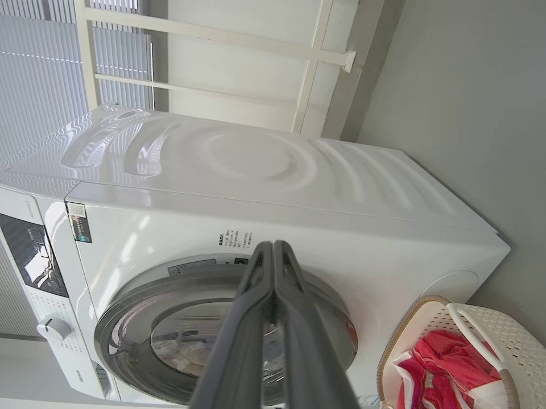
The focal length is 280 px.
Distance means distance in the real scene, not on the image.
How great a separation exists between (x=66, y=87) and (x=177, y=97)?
523 millimetres

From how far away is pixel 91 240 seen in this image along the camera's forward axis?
1.330 ft

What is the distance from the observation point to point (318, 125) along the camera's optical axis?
4.847 feet

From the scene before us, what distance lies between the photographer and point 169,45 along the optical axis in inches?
49.37

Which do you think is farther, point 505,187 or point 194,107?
point 194,107

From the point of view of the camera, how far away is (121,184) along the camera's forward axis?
1.397 feet

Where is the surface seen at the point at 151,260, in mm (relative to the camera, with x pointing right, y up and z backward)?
(-198, -91, -438)

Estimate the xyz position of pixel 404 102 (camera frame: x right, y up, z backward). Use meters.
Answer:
(0.422, 0.328, -0.931)

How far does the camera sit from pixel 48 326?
1.632 feet

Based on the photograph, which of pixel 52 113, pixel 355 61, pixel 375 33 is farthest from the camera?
pixel 52 113

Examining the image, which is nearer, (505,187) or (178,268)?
(178,268)

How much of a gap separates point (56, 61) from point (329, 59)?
1.230m

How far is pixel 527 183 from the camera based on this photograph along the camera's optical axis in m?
0.502

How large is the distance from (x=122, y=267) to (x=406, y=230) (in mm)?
468

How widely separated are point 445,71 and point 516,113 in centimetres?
27.7

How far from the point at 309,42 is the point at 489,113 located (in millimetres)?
892

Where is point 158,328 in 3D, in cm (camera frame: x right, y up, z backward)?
(-21.3, -23.0, -49.1)

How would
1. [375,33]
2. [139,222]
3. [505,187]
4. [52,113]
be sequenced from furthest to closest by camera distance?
[52,113]
[375,33]
[505,187]
[139,222]

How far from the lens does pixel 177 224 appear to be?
0.405 m

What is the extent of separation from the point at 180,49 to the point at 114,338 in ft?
4.039

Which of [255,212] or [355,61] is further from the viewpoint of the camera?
[355,61]

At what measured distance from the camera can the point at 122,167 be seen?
1.552 feet

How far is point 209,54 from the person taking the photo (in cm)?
128.1
